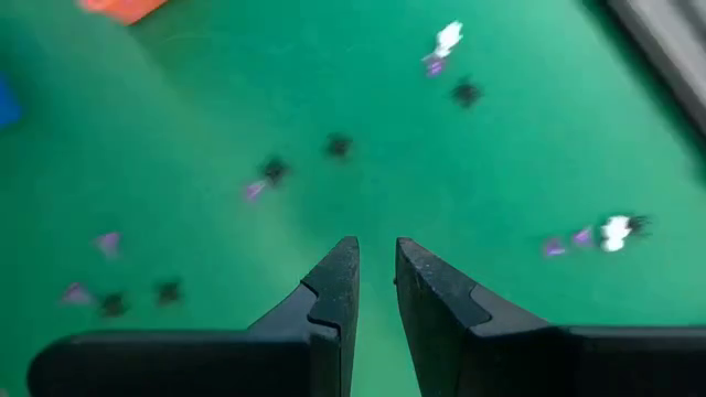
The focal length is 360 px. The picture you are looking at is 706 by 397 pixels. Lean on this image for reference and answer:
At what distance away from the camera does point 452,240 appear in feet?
1.196

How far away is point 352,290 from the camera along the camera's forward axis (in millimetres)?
76

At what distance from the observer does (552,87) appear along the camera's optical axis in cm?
37.6

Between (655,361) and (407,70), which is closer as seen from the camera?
(655,361)

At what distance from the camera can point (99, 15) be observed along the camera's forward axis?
0.351m

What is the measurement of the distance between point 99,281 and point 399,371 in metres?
0.305

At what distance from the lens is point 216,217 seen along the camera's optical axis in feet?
1.153

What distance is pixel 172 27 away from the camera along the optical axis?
35.5 centimetres

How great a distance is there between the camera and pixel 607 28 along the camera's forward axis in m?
0.381

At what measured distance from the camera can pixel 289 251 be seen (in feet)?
1.162

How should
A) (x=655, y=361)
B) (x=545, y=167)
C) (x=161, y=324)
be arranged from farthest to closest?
(x=545, y=167), (x=161, y=324), (x=655, y=361)

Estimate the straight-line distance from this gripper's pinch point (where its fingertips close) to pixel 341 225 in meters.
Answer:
0.250

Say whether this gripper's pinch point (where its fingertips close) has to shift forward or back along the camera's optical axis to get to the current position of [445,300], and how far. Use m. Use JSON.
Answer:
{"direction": "back", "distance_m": 0.041}

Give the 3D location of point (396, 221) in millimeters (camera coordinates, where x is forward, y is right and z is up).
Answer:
(362, 45, -25)

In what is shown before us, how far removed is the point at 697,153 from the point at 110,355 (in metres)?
0.530

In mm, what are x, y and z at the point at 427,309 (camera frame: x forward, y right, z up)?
(77, 16, -24)

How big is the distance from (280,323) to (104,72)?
1.304 feet

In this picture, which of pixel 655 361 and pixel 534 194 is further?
pixel 534 194

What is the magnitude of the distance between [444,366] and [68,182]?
1.318ft

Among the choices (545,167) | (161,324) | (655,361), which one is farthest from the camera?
(545,167)

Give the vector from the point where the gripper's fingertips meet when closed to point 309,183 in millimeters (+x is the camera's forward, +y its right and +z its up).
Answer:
(249, -52, 31)

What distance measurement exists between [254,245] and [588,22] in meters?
0.421

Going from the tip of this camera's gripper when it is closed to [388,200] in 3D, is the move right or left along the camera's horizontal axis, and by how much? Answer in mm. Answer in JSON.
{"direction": "right", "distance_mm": 27}

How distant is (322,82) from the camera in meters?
0.362

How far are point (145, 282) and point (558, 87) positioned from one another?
46.4 centimetres

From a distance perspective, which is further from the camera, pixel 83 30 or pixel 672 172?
pixel 672 172

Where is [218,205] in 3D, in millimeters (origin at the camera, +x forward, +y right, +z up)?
(352, -130, -9)
